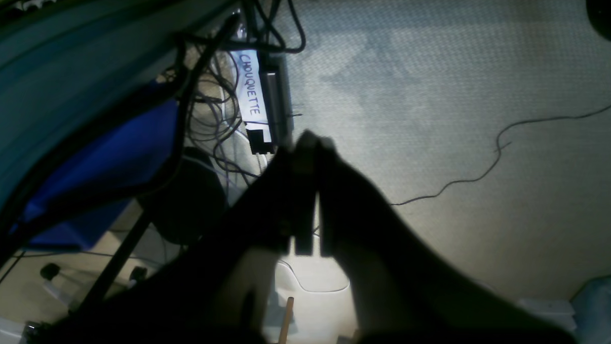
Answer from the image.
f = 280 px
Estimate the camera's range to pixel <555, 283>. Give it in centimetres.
About 108.0 centimetres.
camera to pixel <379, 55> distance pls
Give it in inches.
About 24.0 inches.
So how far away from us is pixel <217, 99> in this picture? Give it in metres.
About 0.679 metres.
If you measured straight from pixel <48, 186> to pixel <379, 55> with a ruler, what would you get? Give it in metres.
About 0.617 metres.
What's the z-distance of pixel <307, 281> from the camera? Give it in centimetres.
About 121.1 centimetres.
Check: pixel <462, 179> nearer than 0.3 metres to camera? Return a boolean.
False
